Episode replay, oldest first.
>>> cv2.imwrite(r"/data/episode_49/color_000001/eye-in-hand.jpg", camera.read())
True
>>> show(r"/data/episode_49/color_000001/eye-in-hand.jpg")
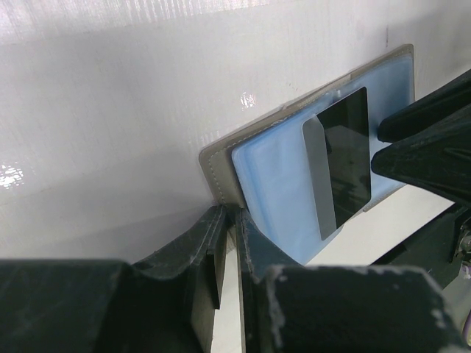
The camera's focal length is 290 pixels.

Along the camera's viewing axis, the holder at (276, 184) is 151 millimeters out.
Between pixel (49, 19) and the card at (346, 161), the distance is 159 millimeters.
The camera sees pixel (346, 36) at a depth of 154 millimeters.
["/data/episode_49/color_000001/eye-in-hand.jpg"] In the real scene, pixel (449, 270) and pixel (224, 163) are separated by 400 millimeters, point to point.
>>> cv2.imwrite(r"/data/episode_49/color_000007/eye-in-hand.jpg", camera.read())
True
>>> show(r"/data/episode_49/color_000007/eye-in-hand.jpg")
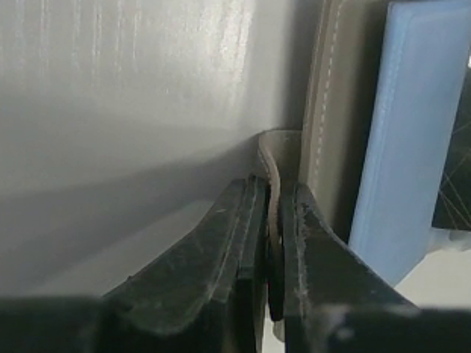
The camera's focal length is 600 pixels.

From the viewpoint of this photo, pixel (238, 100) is 146 millimeters away.
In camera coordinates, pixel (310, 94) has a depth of 149 millimeters.
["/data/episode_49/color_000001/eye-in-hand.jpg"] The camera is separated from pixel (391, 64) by 175 millimeters.
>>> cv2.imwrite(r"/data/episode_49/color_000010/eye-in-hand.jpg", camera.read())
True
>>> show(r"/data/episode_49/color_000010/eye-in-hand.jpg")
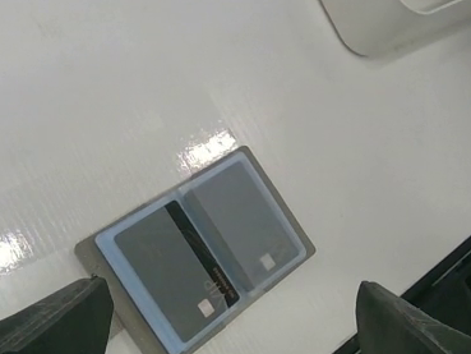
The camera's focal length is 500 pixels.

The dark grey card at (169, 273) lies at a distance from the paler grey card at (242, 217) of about 71 millimeters.
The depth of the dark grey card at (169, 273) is 333 millimeters.
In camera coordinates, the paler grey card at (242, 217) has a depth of 370 millimeters.
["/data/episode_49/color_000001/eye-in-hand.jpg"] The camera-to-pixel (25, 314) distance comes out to 31 millimeters.
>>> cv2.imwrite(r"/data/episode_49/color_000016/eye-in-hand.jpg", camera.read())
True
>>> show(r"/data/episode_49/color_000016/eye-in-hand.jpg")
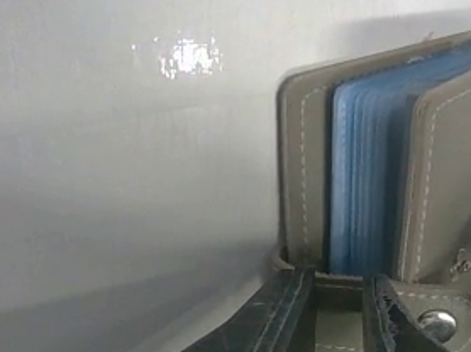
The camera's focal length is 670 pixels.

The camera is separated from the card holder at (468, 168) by 156 millimeters.
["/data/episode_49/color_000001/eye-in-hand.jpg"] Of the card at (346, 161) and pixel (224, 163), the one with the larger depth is the card at (346, 161).
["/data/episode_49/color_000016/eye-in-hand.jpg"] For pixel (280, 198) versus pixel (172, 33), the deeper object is pixel (280, 198).
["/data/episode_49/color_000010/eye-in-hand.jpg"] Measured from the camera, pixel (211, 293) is 342 millimeters away.
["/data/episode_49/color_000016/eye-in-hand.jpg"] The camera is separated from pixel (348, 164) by 146 millimeters.
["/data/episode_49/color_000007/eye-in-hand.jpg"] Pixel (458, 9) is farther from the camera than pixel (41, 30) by 48 millimeters.
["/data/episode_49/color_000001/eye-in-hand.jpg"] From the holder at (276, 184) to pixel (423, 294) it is 119 millimeters.
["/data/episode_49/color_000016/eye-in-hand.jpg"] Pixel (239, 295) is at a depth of 157 millimeters.
